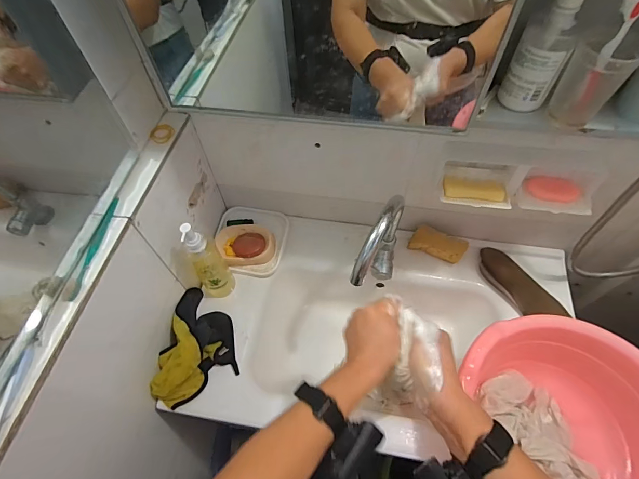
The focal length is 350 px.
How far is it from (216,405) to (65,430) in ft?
0.798

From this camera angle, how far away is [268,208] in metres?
0.891

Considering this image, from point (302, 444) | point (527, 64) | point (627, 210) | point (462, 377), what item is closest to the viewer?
point (302, 444)

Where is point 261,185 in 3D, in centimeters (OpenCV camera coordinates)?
(-14.2, -13.1, 86.0)

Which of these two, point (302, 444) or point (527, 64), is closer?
point (302, 444)

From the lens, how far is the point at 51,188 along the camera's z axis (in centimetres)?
86.0

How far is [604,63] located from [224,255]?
2.249 feet

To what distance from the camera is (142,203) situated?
557 millimetres

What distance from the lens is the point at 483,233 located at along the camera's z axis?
836 millimetres

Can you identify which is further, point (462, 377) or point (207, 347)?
point (207, 347)

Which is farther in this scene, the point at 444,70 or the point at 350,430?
the point at 444,70

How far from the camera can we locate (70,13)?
1.380 ft

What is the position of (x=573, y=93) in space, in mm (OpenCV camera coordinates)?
(307, -176, 426)

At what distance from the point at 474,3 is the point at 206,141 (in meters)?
0.636

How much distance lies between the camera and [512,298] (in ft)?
2.435

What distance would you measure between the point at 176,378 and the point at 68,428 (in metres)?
0.165

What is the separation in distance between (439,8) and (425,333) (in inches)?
27.67

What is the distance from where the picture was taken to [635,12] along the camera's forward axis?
1.021 ft

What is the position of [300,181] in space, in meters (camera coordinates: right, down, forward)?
(-0.045, -0.135, 0.824)

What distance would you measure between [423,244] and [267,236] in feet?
1.154

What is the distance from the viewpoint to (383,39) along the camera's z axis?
85.0 cm

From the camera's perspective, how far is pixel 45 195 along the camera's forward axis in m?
0.850

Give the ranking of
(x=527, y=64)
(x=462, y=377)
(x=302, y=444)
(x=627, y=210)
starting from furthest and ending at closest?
1. (x=627, y=210)
2. (x=462, y=377)
3. (x=527, y=64)
4. (x=302, y=444)
